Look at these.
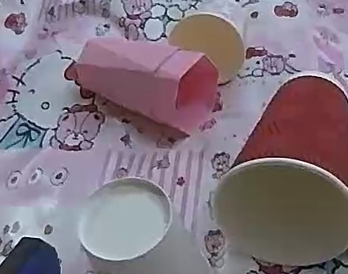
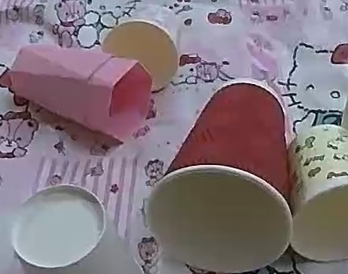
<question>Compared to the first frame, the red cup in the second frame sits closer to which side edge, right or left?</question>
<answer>left</answer>
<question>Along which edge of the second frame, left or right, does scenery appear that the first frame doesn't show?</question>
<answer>right</answer>
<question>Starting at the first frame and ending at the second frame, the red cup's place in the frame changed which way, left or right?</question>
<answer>left</answer>
